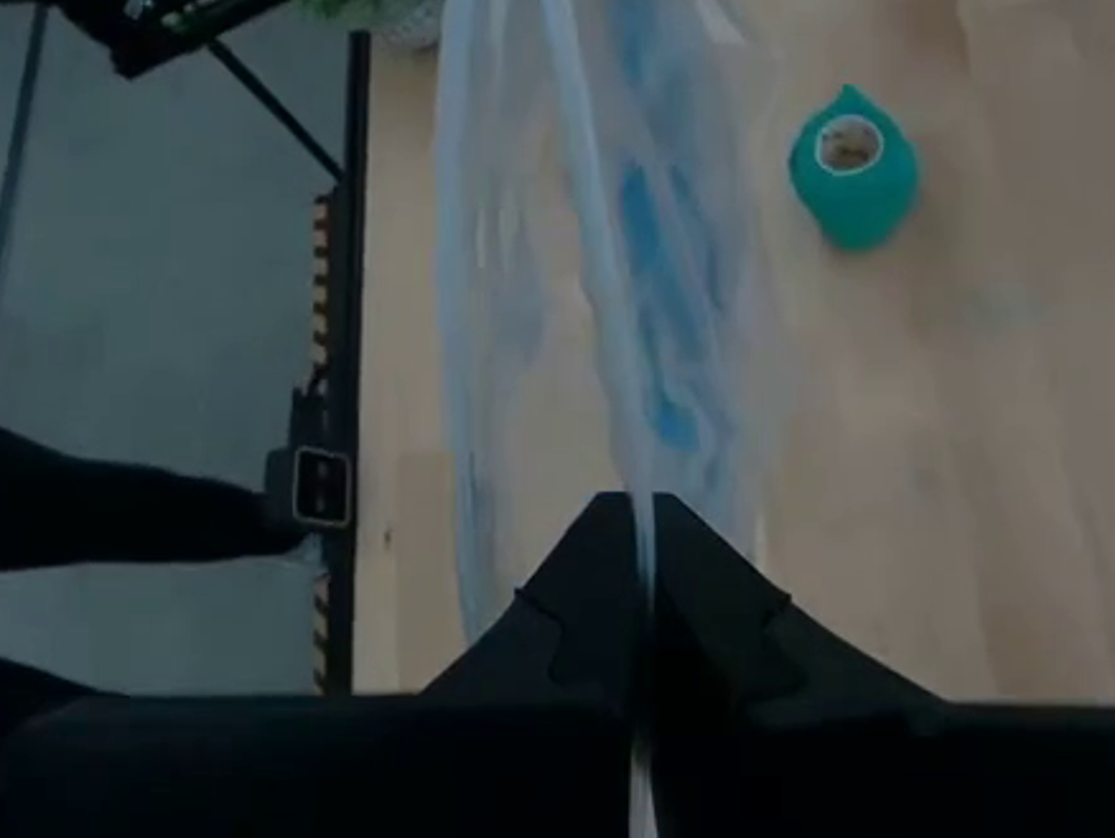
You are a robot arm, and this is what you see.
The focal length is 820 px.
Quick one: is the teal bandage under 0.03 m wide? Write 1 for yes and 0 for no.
0
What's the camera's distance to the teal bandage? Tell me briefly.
Looks like 0.363 m.
